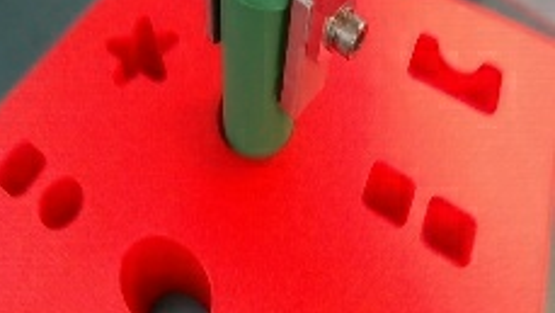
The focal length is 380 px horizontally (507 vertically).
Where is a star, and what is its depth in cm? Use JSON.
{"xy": [144, 54], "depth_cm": 21.2}
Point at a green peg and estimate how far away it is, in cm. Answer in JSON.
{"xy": [250, 61], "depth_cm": 13.1}
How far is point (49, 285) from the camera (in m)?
0.14
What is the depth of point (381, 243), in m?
0.14
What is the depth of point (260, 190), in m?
0.16
